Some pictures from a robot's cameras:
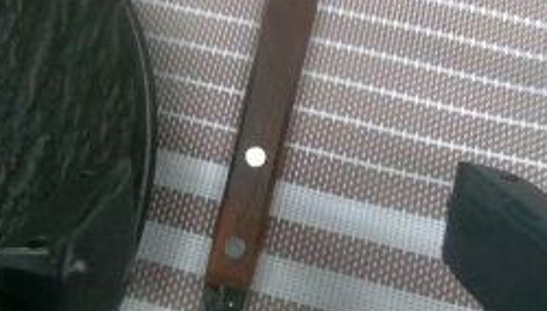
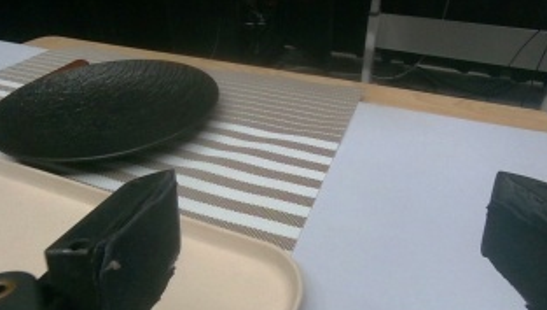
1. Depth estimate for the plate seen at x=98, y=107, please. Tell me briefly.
Roughly 39.9 cm.
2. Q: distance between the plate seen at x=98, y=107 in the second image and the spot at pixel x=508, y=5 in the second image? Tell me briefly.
The distance is about 182.9 cm.
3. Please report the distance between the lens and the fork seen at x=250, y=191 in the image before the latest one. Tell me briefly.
13.9 cm or so.
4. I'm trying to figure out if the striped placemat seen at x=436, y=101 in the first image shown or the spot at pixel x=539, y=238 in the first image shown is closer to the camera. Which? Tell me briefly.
Going with the spot at pixel x=539, y=238 in the first image shown.
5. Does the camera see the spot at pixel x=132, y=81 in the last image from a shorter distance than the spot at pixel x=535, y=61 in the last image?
yes
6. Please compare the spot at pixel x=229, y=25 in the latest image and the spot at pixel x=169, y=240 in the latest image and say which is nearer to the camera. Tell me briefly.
The spot at pixel x=169, y=240 in the latest image is nearer the lens.
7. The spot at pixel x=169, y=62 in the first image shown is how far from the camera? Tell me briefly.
Around 15.7 cm.
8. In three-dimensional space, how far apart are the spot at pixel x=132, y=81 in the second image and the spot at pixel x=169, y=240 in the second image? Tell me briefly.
Roughly 39.1 cm in a straight line.
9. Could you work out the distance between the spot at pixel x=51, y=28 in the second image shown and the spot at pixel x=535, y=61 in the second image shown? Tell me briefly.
About 182.2 cm.
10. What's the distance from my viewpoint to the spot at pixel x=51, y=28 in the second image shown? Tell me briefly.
The depth is 140.9 cm.
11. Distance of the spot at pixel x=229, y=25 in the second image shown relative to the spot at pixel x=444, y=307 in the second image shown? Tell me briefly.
They're about 155.6 cm apart.
